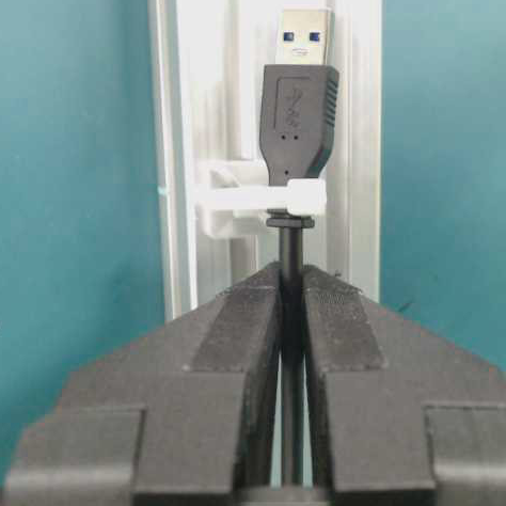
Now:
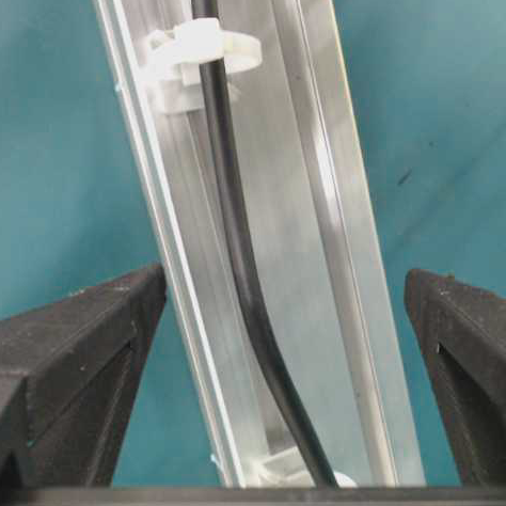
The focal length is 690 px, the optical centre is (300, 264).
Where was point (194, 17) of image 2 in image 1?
[271, 182]
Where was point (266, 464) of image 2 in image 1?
out of view
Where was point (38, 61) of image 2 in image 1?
[90, 152]
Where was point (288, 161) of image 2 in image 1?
hidden
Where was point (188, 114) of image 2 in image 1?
[231, 240]
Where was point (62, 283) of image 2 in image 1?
[68, 367]
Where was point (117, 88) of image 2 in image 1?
[162, 191]
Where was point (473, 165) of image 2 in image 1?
[469, 302]
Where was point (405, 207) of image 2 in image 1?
hidden
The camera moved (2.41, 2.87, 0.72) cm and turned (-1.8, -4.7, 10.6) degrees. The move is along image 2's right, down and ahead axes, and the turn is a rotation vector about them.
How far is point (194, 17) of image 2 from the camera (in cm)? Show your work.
Same point in image 1: (271, 182)
Lens distortion: small
With the camera's turn undone = (271, 182) rotated by (1.8, 4.7, -10.6) degrees = (311, 162)
Shift in y = 162 - 17 = 145 px
Pixels from centre = 162 - 264 = -102 px
Depth = (focal length * move down - pixels from centre * move ahead) / shift = (690 * 2.87 - (-102) * 0.72) / 145 = (1980.3 - (-73.44)) / 145 = 2053.74 / 145 = 14.2 cm
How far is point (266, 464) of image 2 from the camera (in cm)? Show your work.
Same point in image 1: out of view, so can't triangulate
Depth ≈ 19.9 cm
